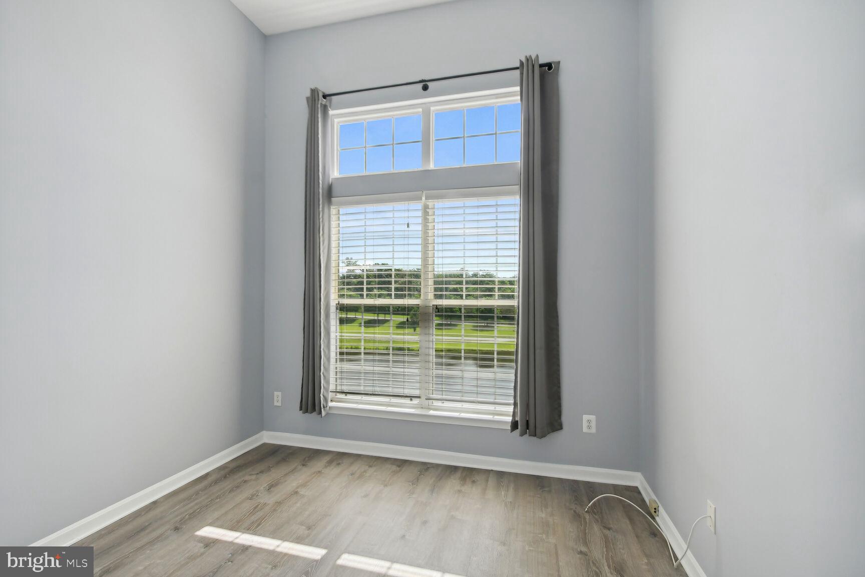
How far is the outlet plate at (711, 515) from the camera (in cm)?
152.5
